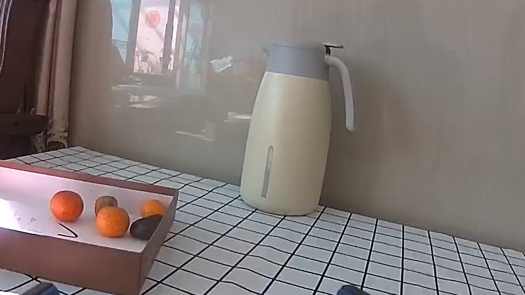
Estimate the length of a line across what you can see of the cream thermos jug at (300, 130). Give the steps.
True span ~ 27.1 cm
Endpoints: (284, 214), (317, 43)
Apparent span = sqrt((317 - 284)**2 + (214 - 43)**2) = 174 px
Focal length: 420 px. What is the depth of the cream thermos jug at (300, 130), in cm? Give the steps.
Depth = focal length * true span / apparent span = 420 * 27.1 / 174 = 65.4 cm
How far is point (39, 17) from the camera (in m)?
0.891
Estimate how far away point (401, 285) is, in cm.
45.8
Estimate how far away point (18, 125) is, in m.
0.865
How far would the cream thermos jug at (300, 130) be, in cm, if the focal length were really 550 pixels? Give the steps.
Depth = focal length * true span / apparent span = 550 * 27.1 / 174 = 85.7 cm
